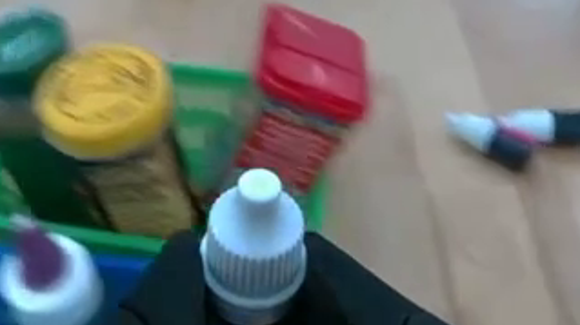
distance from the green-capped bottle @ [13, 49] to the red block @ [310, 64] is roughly 11.4 centimeters
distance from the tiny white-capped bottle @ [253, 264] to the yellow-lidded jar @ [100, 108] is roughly 13.0 centimeters
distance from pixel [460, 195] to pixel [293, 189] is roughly 11.7 centimeters
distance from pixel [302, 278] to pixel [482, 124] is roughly 27.0 centimeters
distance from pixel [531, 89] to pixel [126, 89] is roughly 27.4 centimeters
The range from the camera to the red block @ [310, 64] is 22.9 centimeters.
